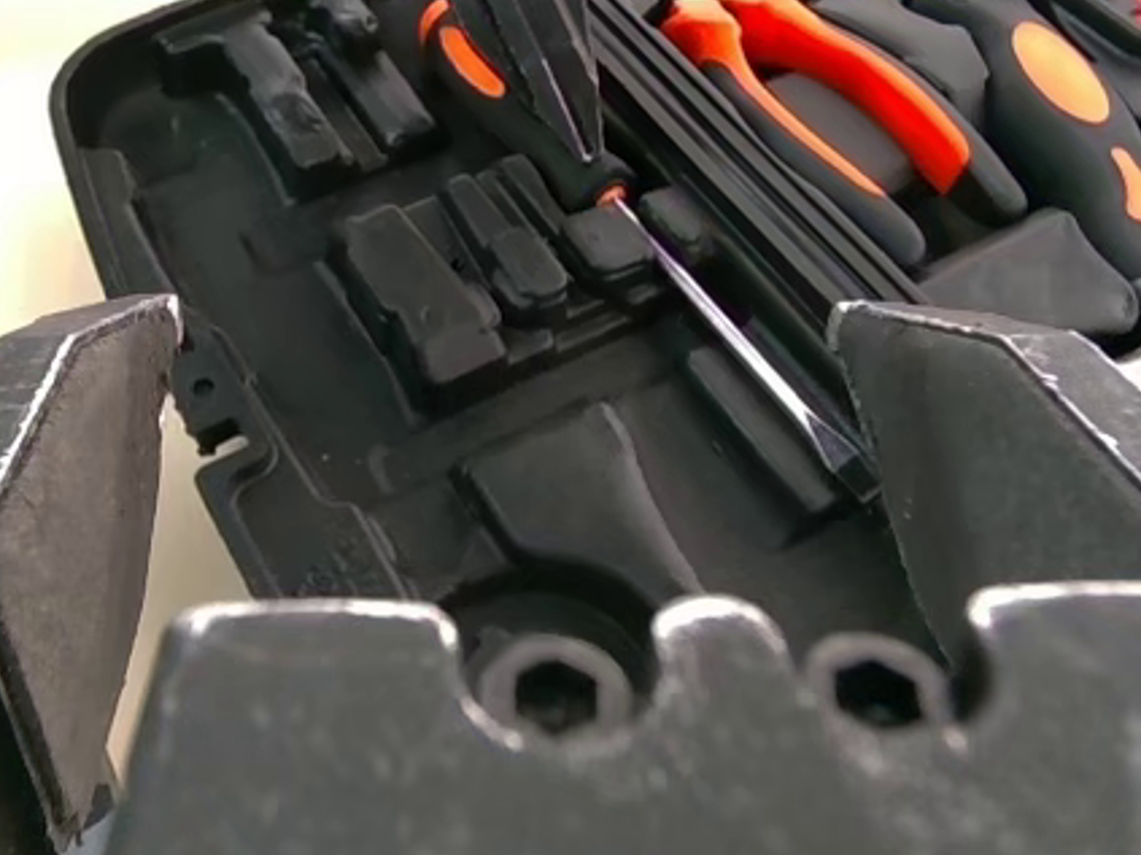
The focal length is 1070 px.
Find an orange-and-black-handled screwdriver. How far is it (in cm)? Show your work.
Pixel: (1058, 122)
Edges: (1015, 169), (1114, 95)
Size in the image = sqrt((1114 - 1015)**2 + (169 - 95)**2) = 124 px
Physical size ~ 3.3 cm
Depth = focal length * physical size / size in the image = 1070 * 3.3 / 124 = 28.5 cm
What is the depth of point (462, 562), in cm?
21.3
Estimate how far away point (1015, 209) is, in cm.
26.2
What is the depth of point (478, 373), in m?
0.239
